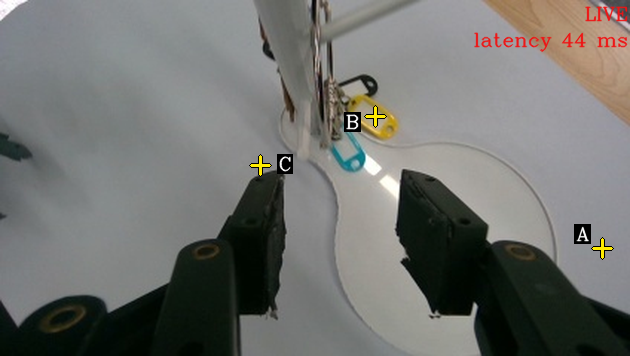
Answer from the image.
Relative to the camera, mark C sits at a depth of 28 cm.
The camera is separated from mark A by 25 cm.
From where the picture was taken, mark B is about 28 cm away.
